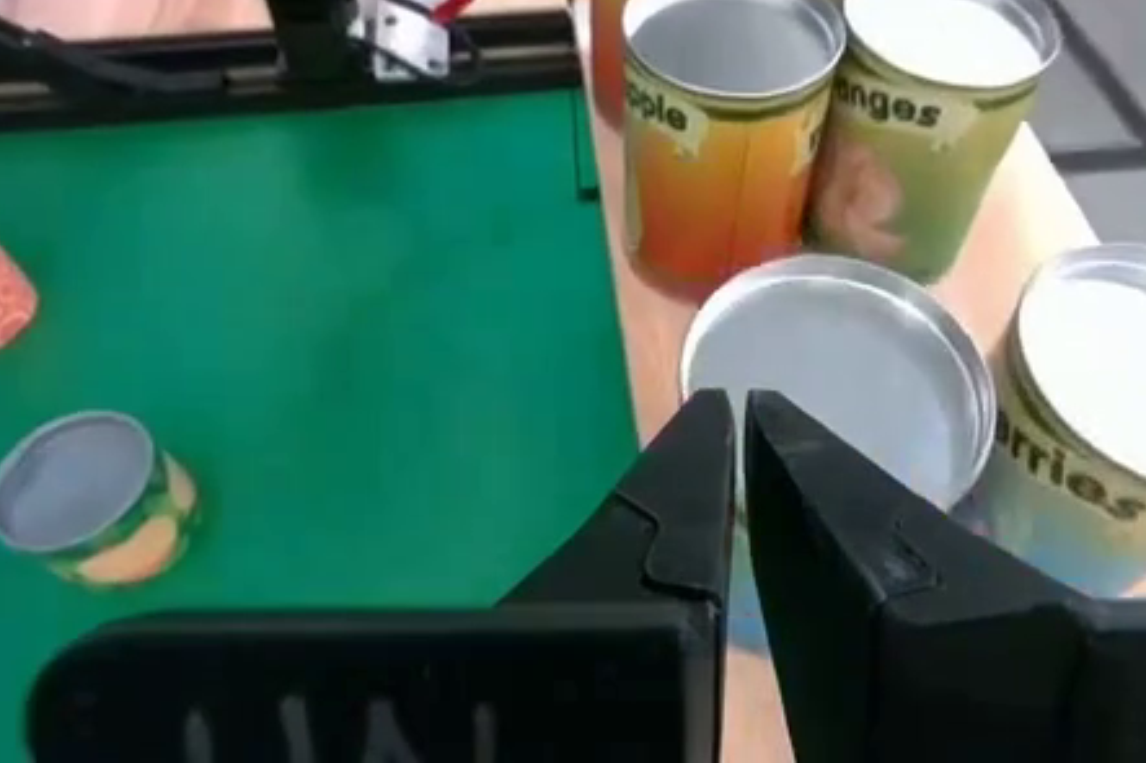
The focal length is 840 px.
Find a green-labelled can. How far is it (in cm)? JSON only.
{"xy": [89, 505], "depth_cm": 35.0}
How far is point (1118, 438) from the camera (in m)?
0.175
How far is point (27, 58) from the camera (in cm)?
51.9
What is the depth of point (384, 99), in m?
0.585
